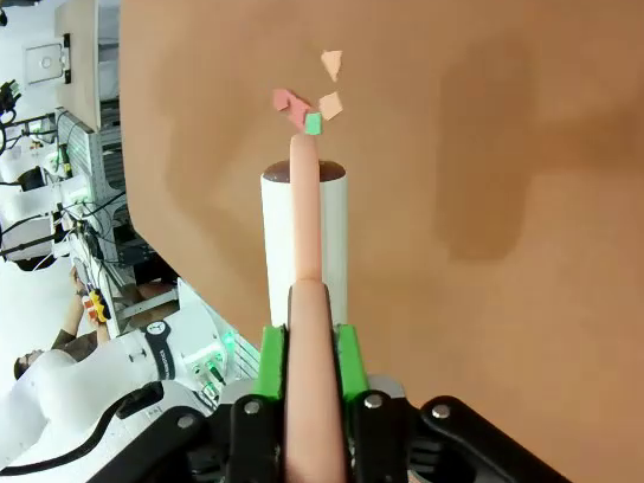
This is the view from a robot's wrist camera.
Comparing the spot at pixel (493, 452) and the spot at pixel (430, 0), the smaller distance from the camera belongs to the spot at pixel (493, 452).
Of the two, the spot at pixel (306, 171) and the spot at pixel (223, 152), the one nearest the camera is the spot at pixel (306, 171).
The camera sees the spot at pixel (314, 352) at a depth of 13.8 cm.
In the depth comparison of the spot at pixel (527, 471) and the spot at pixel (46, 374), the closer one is the spot at pixel (527, 471).
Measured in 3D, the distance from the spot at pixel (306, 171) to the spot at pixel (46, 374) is 74.3 cm.
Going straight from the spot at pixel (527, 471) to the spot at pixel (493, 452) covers 1.1 cm.
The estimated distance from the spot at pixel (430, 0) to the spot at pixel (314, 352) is 24.0 cm.
